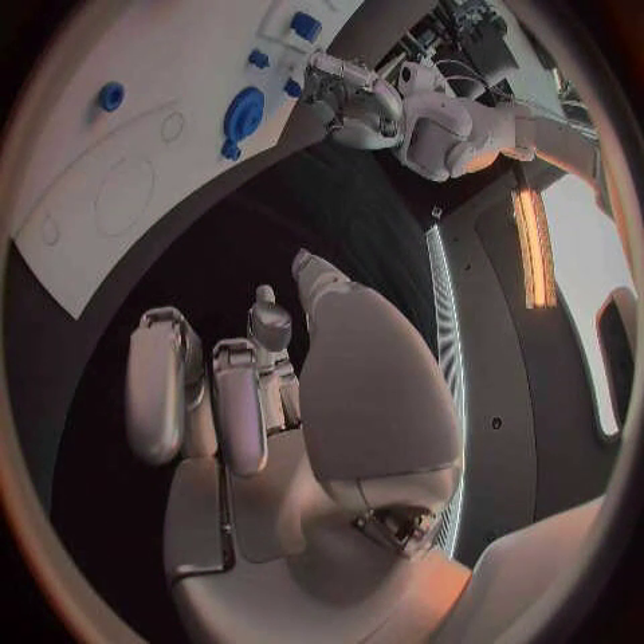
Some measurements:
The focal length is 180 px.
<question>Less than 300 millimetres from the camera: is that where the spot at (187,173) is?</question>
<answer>yes</answer>
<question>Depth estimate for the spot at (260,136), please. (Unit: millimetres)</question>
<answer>I'd estimate 236 millimetres.</answer>
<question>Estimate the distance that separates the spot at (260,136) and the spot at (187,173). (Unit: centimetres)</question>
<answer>15.3 centimetres</answer>
